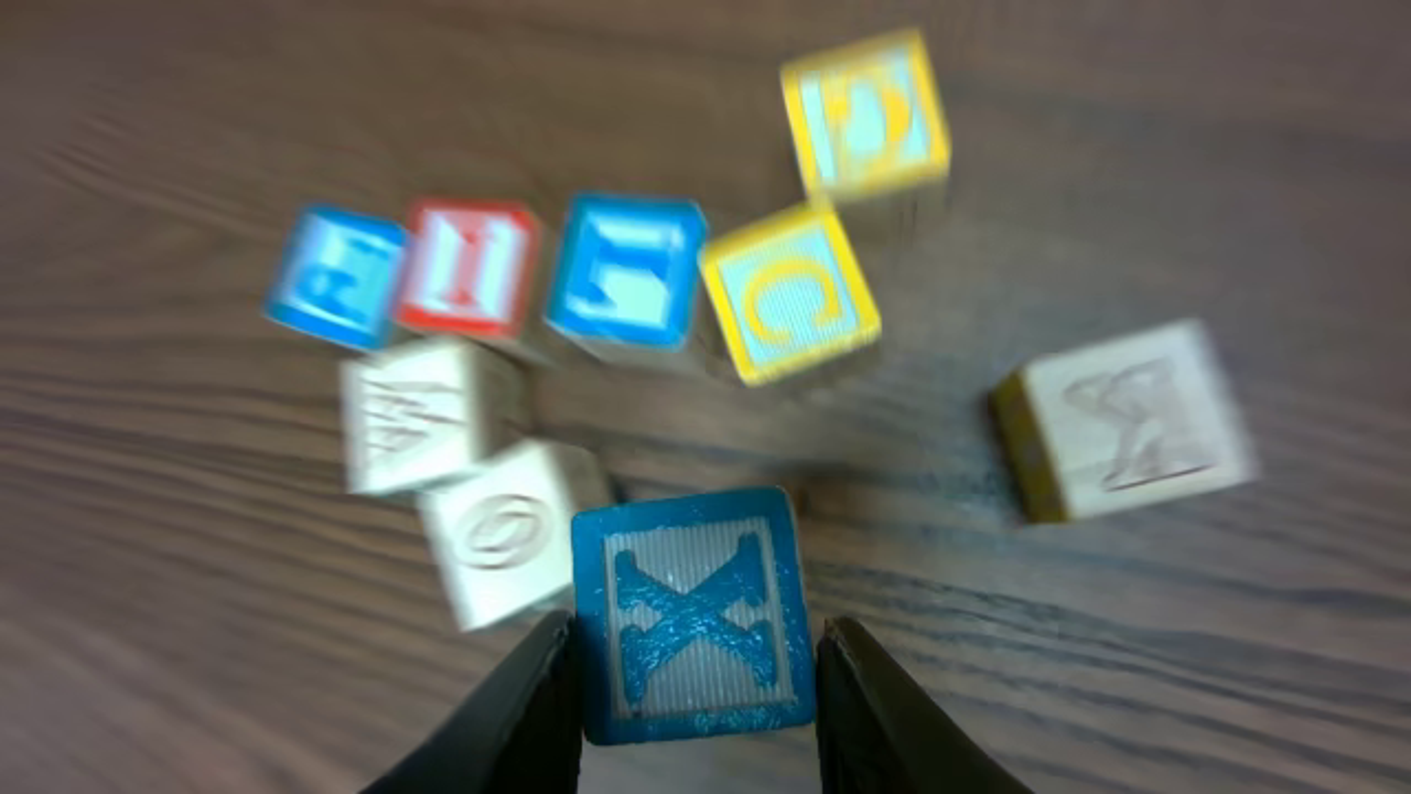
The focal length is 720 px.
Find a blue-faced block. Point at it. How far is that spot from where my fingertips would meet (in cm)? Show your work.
Where the fingertips would meet: at (697, 657), depth: about 9.5 cm
Blue-faced block: at (688, 583), depth: about 9.5 cm
Forward = object depth - fingertip depth = 9.5 - 9.5 = 0.0 cm
Right of the fingertips: about -0.1 cm
Down from the fingertips: about -1.0 cm
Total distance = sqrt(forward^2 + right^2 + down^2) = sqrt(0.0^2 + (-0.1)^2 + (-1.0)^2) = 1.0 cm
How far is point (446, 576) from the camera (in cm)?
18.1
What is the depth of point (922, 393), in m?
0.16
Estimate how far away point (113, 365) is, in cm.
21.8
